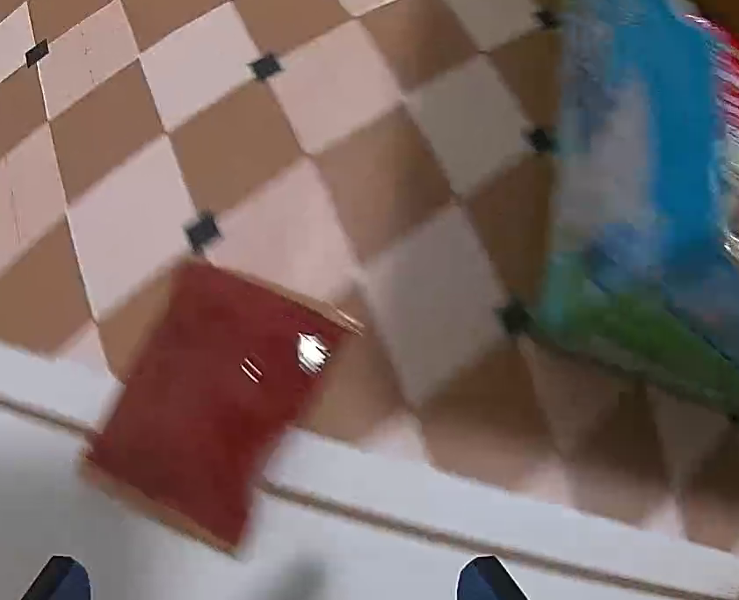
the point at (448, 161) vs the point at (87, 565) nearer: the point at (87, 565)
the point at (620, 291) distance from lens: 12 cm
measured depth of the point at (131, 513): 15 cm
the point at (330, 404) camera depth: 16 cm
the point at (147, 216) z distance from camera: 17 cm
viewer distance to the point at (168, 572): 14 cm
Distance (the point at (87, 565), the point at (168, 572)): 3 cm
